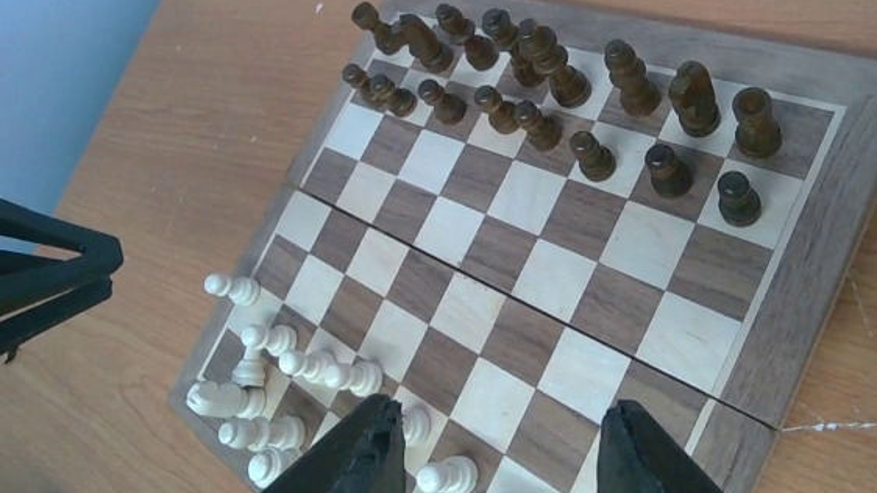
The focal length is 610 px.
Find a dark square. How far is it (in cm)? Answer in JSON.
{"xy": [720, 272], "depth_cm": 23.2}
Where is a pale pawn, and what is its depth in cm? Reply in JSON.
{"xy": [453, 476], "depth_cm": 23.8}
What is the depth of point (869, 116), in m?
0.23
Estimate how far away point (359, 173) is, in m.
0.34
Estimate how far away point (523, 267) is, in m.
0.27
